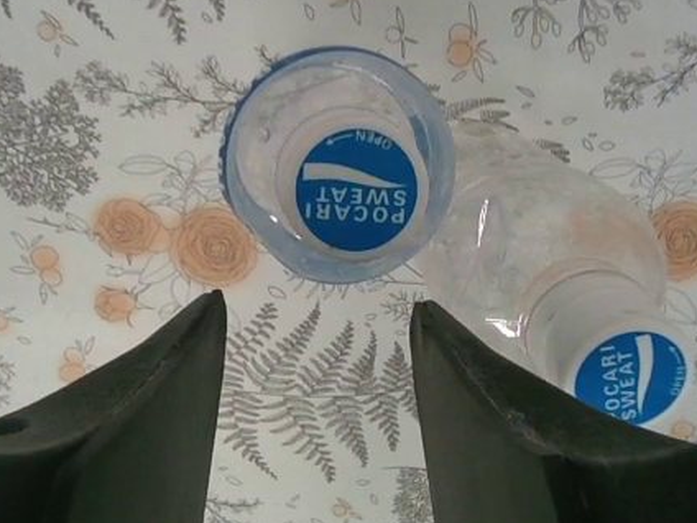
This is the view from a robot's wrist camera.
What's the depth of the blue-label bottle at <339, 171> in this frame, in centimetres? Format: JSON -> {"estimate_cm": 13.8}
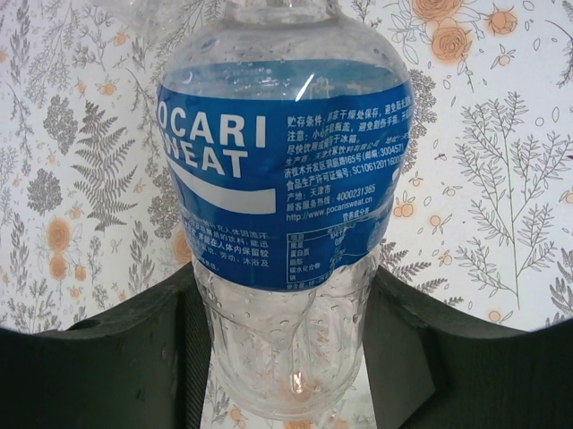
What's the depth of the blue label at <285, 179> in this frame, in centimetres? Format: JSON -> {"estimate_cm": 6.8}
